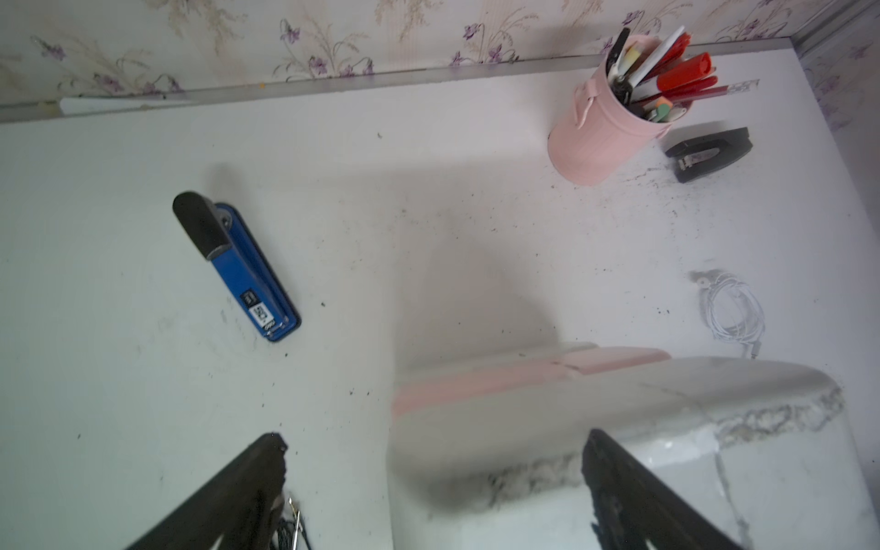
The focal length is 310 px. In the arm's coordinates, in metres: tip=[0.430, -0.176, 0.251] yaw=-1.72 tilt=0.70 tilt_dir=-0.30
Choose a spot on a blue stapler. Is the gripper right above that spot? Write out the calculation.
Blue stapler: at (215, 228)
Spot straight below the gripper: (408, 374)
Gap right in the image ≈ -0.180 m
Gap up in the image ≈ 0.130 m
Image right, in the arm's axes = (cos(yaw), sin(yaw)) = (cos(-1.72), sin(-1.72)) = (-0.149, -0.989)
Image up, in the arm's axes = (-sin(yaw), cos(yaw)) = (0.989, -0.149)
Move = gap right · image right + gap up · image up = -0.180 · (-0.149, -0.989) + 0.130 · (0.989, -0.149) = (0.155, 0.159) m
Goal = tip + move = (0.430, -0.176) + (0.155, 0.159) = (0.585, -0.017) m
Length of the move = √(0.155² + 0.159²) = 0.222 m
Lined up (within 0.02 m)? 0.222 ≥ 0.02, so no
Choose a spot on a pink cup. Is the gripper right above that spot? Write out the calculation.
Pink cup: at (597, 136)
Spot straight below the gripper: (408, 374)
Gap right in the image ≈ 0.192 m
Gap up in the image ≈ 0.226 m
Image right, in the arm's axes = (cos(yaw), sin(yaw)) = (cos(-1.72), sin(-1.72)) = (-0.149, -0.989)
Image up, in the arm's axes = (-sin(yaw), cos(yaw)) = (0.989, -0.149)
Move = gap right · image right + gap up · image up = 0.192 · (-0.149, -0.989) + 0.226 · (0.989, -0.149) = (0.195, -0.224) m
Goal = tip + move = (0.430, -0.176) + (0.195, -0.224) = (0.625, -0.400) m
Length of the move = √(0.195² + (-0.224)²) = 0.297 m
Lined up (within 0.02 m)? 0.297 ≥ 0.02, so no
